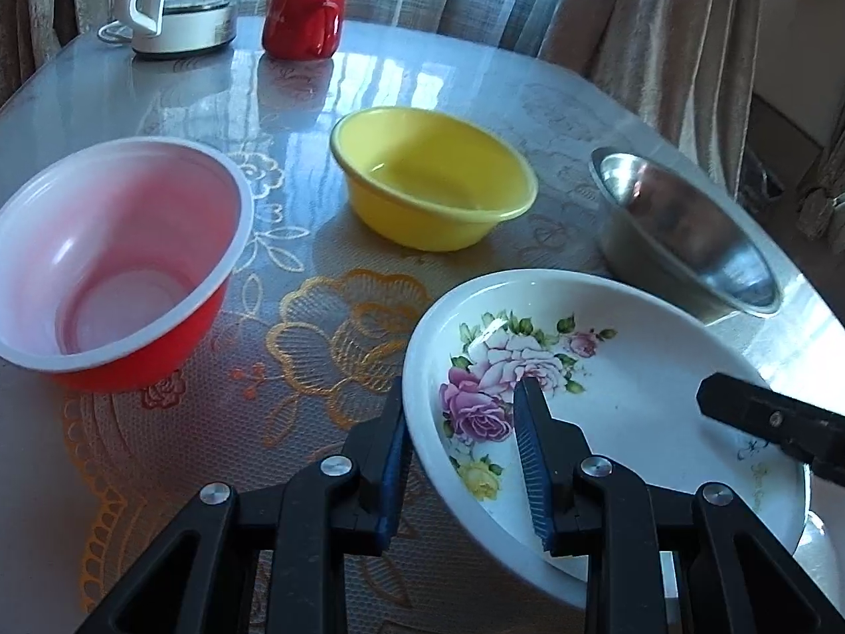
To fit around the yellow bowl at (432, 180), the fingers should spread 10.0 centimetres.
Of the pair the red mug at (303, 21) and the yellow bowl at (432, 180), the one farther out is the red mug.
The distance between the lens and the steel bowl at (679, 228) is 29.5 centimetres.
